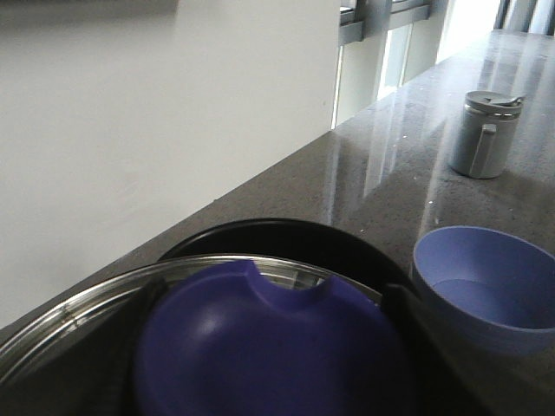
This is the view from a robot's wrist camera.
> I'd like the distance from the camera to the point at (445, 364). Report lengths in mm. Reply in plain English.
The point at (445, 364) sits about 74 millimeters away.
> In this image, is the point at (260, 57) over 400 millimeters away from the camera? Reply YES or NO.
YES
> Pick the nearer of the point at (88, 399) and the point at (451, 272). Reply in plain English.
The closer one is the point at (88, 399).
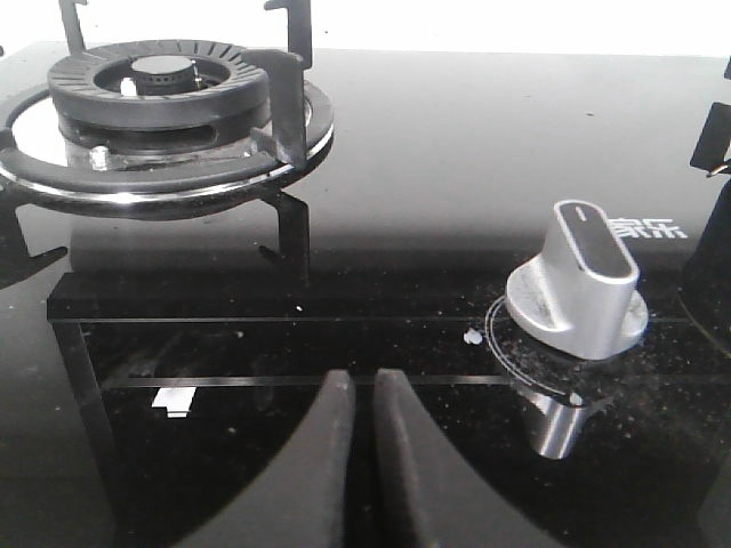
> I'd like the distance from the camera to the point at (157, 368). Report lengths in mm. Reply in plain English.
The point at (157, 368) sits about 173 millimeters away.
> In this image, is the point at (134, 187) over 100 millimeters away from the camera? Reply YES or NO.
YES
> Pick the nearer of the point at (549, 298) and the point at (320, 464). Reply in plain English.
The closer one is the point at (320, 464).
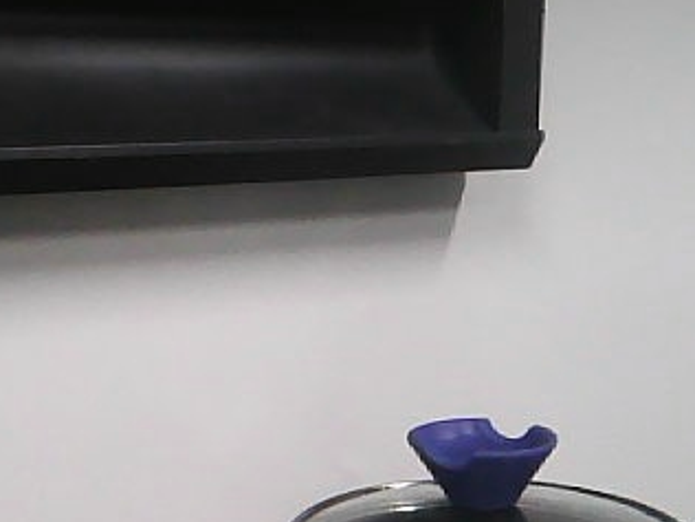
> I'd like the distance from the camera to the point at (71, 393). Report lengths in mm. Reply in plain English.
The point at (71, 393) sits about 615 millimeters away.
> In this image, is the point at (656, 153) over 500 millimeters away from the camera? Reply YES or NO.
YES
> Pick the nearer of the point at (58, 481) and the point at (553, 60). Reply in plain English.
The closer one is the point at (58, 481).
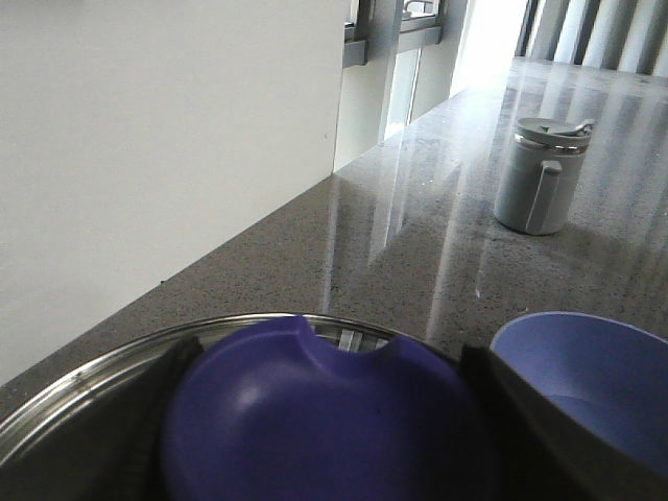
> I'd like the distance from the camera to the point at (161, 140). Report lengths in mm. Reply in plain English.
The point at (161, 140) sits about 402 millimeters away.
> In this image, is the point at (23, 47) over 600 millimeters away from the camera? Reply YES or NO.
NO
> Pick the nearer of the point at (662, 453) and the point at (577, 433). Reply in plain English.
The closer one is the point at (577, 433).
